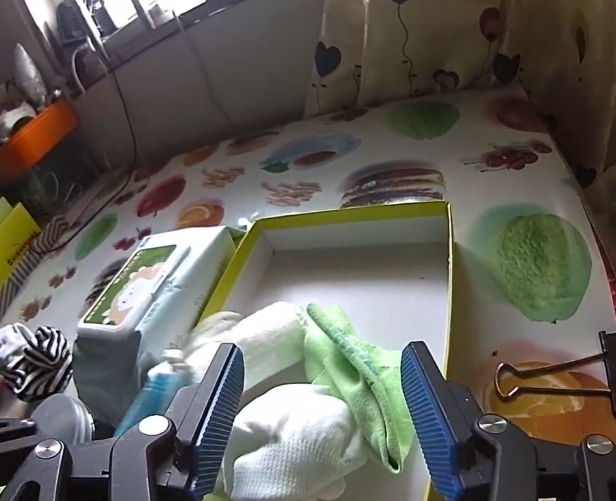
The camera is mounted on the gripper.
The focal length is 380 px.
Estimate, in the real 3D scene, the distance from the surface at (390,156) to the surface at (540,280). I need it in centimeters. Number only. 20.9
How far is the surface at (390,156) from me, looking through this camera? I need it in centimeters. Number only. 36.6
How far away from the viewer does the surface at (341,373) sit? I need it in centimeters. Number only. 17.6
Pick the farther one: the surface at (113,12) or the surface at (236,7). surface at (113,12)
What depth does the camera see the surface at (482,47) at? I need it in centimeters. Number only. 36.9
